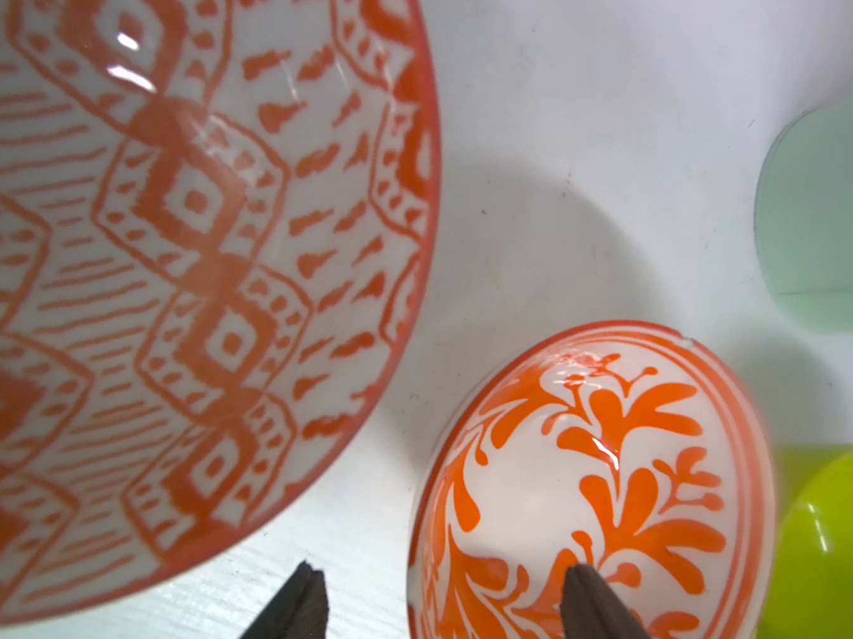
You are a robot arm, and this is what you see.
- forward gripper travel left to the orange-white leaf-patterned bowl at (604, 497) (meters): 0.052
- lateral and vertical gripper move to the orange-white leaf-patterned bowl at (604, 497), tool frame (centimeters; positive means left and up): -5.7, -2.8
